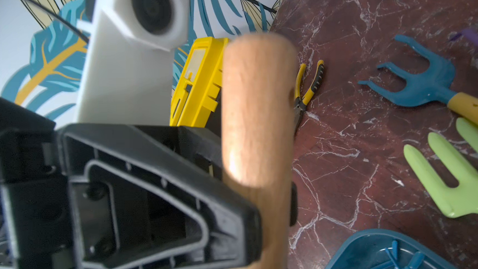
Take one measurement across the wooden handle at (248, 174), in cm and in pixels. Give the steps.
True size ≈ 2.1 cm
Edge pixels: (223, 174), (291, 176)
Size in the image = √((291 − 223)² + (176 − 174)²) = 68 px
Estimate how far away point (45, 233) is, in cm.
8.0
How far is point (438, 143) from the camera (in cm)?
21.9
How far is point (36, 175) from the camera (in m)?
0.08
